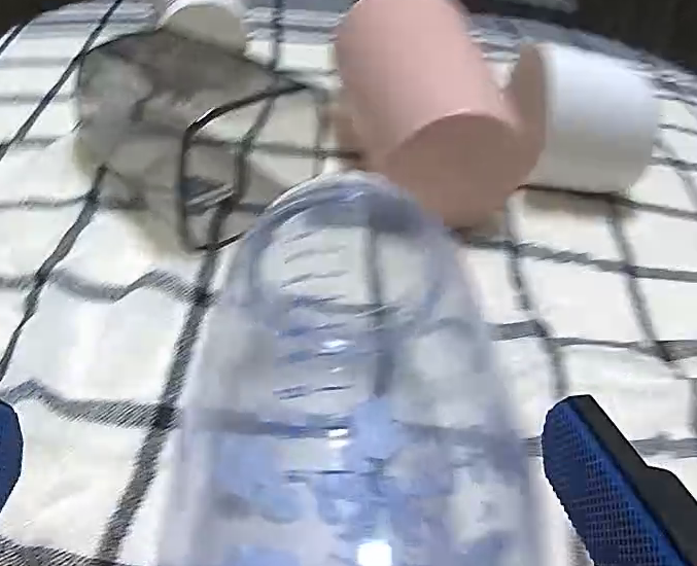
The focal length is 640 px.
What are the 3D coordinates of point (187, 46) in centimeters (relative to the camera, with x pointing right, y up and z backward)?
(-6.7, 10.0, -24.9)

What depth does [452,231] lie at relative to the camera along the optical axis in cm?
25.8

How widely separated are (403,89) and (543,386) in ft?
0.401

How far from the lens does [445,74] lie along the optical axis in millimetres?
237

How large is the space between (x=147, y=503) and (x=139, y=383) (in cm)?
4.1

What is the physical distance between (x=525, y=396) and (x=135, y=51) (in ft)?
0.654

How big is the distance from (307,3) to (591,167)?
29.2cm

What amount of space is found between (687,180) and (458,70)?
6.91 inches

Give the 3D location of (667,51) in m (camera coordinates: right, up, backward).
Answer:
(0.525, 0.355, -0.880)

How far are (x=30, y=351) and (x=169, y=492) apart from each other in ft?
0.218

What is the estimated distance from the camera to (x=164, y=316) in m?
0.200

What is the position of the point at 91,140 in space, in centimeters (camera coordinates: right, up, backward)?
(-11.0, 6.1, -25.2)

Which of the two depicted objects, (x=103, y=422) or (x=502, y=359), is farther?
(x=502, y=359)

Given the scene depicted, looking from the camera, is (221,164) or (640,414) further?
(221,164)

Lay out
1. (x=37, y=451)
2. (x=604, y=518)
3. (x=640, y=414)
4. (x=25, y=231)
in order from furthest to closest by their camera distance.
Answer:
(x=25, y=231)
(x=640, y=414)
(x=37, y=451)
(x=604, y=518)

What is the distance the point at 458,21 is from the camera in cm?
27.2

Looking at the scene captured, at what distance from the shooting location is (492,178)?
24.0cm

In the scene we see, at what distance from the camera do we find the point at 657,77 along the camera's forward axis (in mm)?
443

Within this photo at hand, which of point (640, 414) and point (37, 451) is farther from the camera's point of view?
point (640, 414)

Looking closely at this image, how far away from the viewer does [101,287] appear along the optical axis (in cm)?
20.4

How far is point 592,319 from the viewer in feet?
0.749

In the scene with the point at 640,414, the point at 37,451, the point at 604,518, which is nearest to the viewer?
the point at 604,518

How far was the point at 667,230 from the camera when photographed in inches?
11.10
